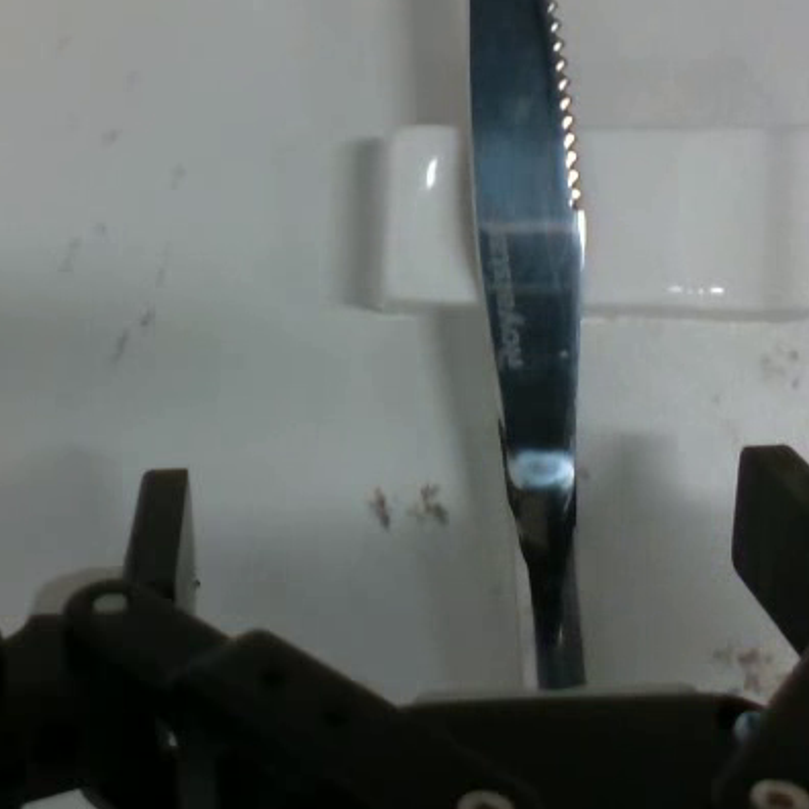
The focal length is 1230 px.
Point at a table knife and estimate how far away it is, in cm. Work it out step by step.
Position in the image: (530, 272)
Endpoints: (482, 278), (580, 272)
Apparent size = √((580 - 482)² + (278 - 272)²) = 98 px
Actual size ≈ 1.6 cm
Depth = focal length · actual size / apparent size = 1230 · 1.6 / 98 = 20.1 cm
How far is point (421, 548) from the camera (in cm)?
22.4
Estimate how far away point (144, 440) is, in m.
0.232
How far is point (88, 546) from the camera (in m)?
0.233
